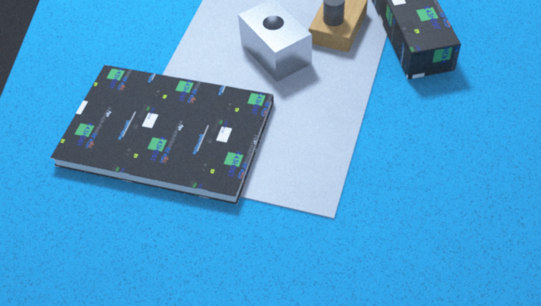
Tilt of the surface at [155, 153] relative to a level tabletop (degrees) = 0
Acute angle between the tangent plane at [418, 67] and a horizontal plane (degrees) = 90
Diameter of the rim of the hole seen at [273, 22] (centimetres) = 2.3
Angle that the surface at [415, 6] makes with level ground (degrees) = 0
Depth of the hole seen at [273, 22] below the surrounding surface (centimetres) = 1.6
